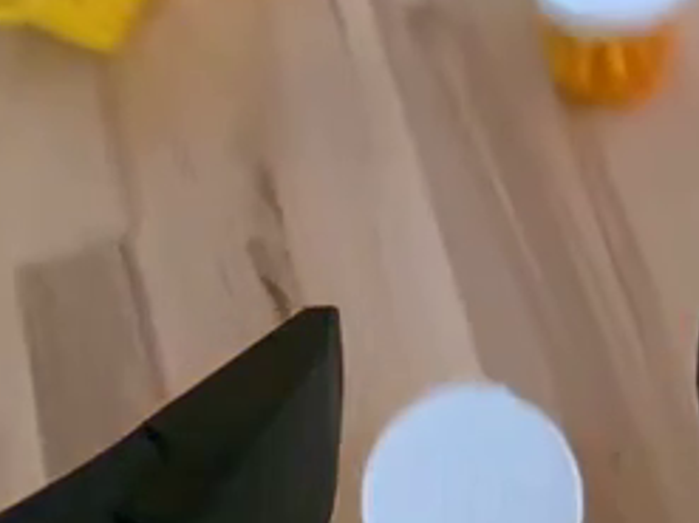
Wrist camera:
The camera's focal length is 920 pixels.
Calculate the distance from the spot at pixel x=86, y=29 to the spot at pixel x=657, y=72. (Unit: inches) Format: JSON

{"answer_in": 6.6}

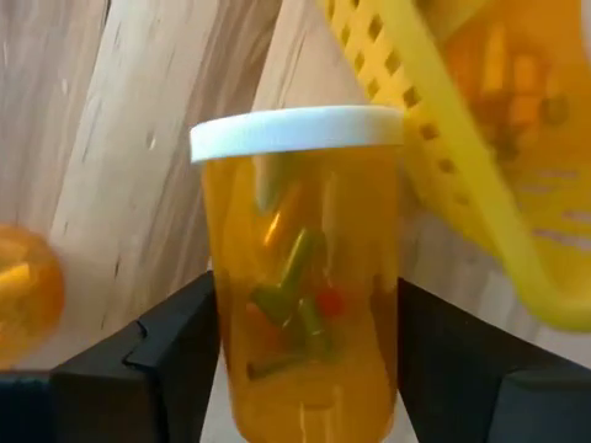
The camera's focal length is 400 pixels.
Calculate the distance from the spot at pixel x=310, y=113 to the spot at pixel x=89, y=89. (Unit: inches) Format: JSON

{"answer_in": 2.8}

